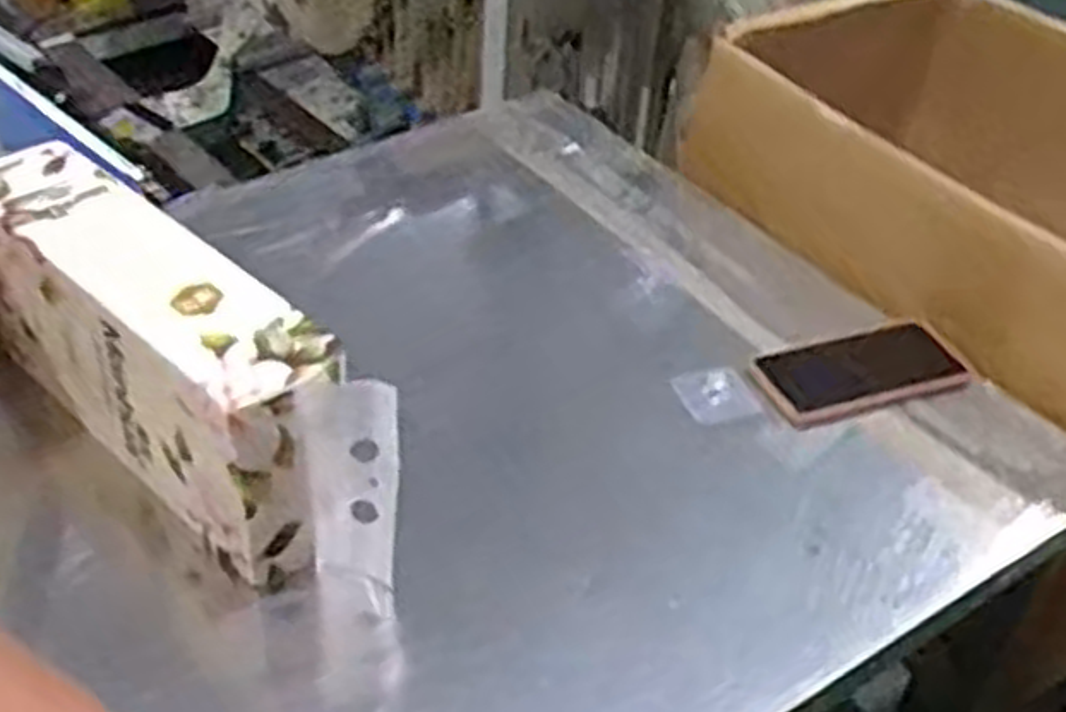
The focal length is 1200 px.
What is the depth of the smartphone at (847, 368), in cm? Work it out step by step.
Edges: (766, 396), (947, 348)
Physical size across the line of sight ≈ 15.0 cm
Size in the image = sqrt((947 - 766)^2 + (396 - 348)^2) = 187 px
Depth = focal length * physical size / size in the image = 1200 * 15.0 / 187 = 96.3 cm
